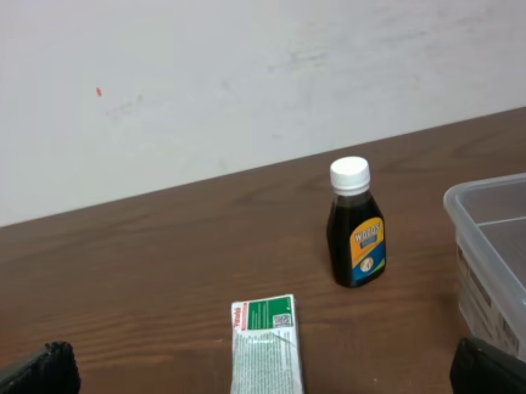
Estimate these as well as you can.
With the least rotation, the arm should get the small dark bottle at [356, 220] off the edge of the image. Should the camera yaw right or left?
left

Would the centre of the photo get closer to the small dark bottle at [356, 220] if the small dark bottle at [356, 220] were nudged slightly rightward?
no

